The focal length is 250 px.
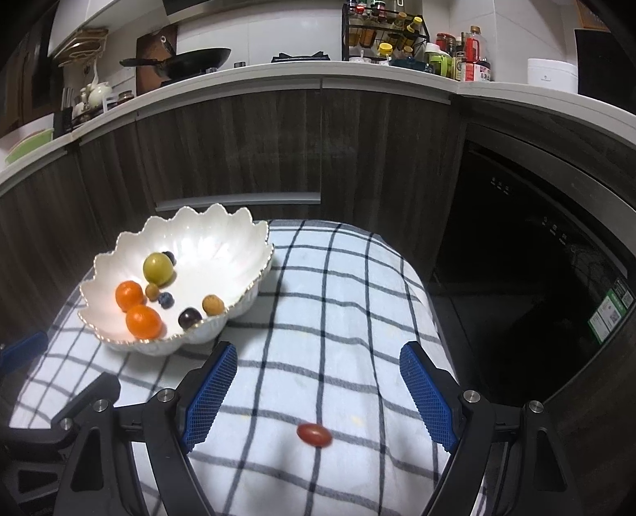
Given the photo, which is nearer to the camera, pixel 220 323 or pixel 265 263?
pixel 220 323

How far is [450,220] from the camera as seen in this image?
0.693 m

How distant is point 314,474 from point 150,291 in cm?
29.6

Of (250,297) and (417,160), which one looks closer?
(250,297)

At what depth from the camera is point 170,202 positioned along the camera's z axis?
2.452ft

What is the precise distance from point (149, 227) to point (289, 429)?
37.8 centimetres

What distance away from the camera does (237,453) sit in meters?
0.157

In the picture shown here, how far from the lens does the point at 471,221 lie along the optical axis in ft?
1.870

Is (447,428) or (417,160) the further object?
(417,160)

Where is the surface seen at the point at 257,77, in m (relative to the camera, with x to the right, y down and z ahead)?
(-0.152, -0.466, 0.516)

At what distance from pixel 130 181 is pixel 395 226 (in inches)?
36.70

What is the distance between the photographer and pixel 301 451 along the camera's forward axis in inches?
6.32

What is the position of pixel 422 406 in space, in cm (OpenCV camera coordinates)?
(4.1, 5.7, 8.0)

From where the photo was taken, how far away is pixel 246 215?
1.205ft

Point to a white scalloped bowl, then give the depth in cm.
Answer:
[232, 246], 37.5 cm

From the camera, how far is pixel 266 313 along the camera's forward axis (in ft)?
0.966

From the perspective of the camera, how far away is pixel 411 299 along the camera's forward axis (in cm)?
29.3

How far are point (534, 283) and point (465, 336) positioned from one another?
0.315 metres
